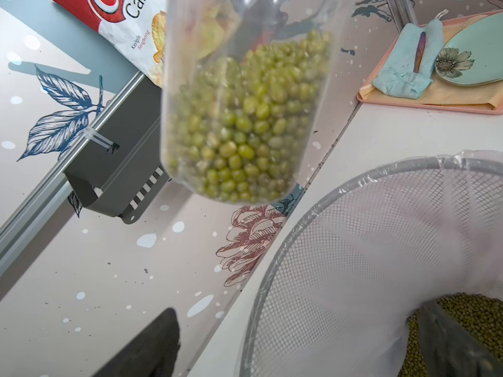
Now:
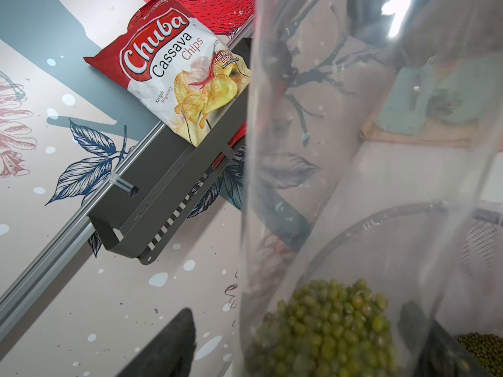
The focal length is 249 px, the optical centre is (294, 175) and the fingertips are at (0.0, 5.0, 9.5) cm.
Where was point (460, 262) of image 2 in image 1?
[458, 222]
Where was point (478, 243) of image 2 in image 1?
[481, 199]
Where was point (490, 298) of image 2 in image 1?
[485, 258]
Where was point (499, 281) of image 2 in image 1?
[498, 240]
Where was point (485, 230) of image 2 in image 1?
[491, 184]
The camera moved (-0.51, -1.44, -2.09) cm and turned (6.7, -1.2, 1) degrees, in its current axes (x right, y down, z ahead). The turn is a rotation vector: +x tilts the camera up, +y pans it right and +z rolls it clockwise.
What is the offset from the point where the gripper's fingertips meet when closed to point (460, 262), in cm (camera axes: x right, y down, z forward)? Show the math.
In image 1: (458, 222)
Lens distortion: small, but non-square pixels can throw off triangulation
Estimated depth ≈ 22.2 cm
Right of the camera ≈ 14.9 cm
Down from the camera ≈ 7.3 cm
From the fingertips = (right, down, depth) - fingertips = (14.9, 7.3, 22.2) - (0.0, 5.0, 9.5) = (14.9, 2.3, 12.7) cm
If I closed now, would that point be between the fingertips? no
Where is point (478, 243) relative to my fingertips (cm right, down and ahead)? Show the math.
In image 1: (481, 199)
Lens distortion: small, but non-square pixels can throw off triangulation
Estimated depth ≈ 18.5 cm
Right of the camera ≈ 13.7 cm
Down from the camera ≈ 4.7 cm
From the fingertips = (right, down, depth) - fingertips = (13.7, 4.7, 18.5) - (0.0, 5.0, 9.5) = (13.7, -0.3, 9.0) cm
If I closed now, would that point be between the fingertips? no
